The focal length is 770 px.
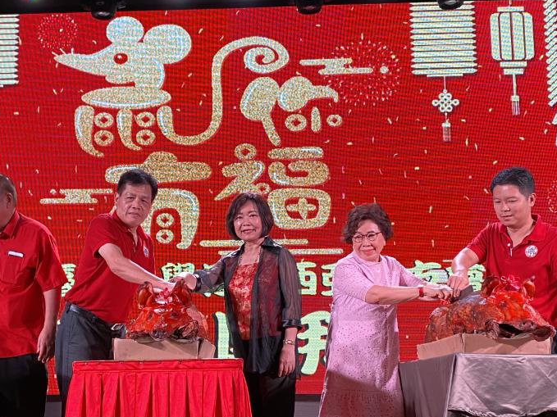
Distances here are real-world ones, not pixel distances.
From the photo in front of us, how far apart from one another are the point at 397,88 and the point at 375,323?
3134mm

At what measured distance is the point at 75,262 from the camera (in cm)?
600

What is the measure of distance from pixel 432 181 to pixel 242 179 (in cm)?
150

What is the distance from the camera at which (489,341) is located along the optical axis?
2.84m

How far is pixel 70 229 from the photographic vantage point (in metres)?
6.04

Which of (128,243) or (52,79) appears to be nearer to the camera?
(128,243)

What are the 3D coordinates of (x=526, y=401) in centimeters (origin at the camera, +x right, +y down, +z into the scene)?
(86, 67, 271)

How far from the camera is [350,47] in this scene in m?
6.45

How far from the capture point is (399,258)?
6.06 meters

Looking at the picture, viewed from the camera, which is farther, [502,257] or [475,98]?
[475,98]

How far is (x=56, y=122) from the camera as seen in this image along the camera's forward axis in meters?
6.23

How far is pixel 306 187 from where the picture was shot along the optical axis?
6180 mm

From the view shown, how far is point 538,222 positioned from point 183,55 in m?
3.67

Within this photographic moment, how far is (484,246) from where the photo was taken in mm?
3743

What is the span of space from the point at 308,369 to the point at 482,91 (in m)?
2.61

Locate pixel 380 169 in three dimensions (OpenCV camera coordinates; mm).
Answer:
(796, -304, 6232)

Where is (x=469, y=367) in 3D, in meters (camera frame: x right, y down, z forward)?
(0.67, 0.56, 2.72)

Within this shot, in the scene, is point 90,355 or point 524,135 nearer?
point 90,355

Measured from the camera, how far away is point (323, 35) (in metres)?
6.48

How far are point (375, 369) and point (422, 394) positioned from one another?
14.7 inches

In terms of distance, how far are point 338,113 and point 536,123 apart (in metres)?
1.54
